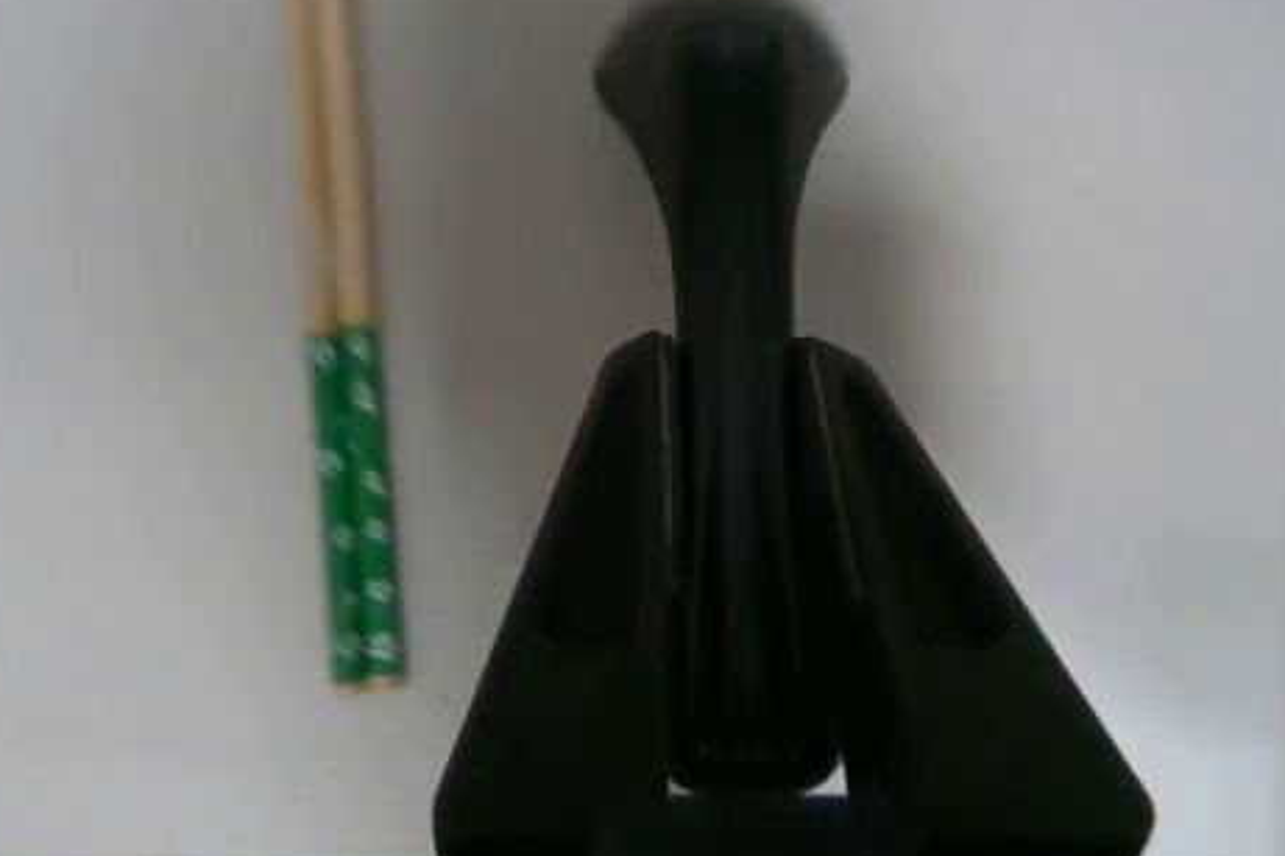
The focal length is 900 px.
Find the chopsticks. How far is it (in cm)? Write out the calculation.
Pixel: (338, 310)
Edge pixels: (309, 291), (378, 286)
Size in the image = √((378 - 309)² + (291 - 286)²) = 69 px
True size ≈ 1.6 cm
Distance = focal length × true size / size in the image = 900 × 1.6 / 69 = 20.9 cm
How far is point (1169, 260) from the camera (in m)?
0.190
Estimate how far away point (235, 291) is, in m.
0.212
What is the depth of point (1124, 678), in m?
0.200
